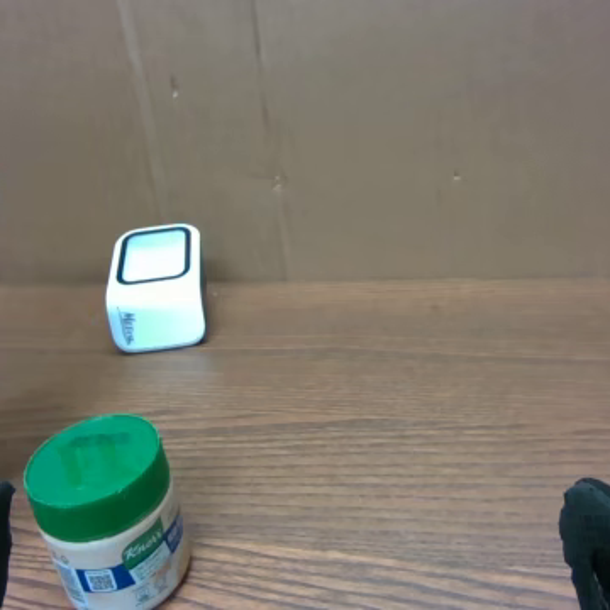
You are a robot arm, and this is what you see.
(1) How far is the black barcode near column 70, row 578 displaced vertically from the end effector's aim, in the end effector frame? Give it in mm.
Solution: 155 mm down
(2) How far must the jaws travel forward to reach the level of the black barcode near column 70, row 578? Give it in mm.
Solution: about 108 mm
(3) Which side of the fingers is the black barcode near column 70, row 578 on, and how far over? Give it in mm.
Solution: 109 mm to the left
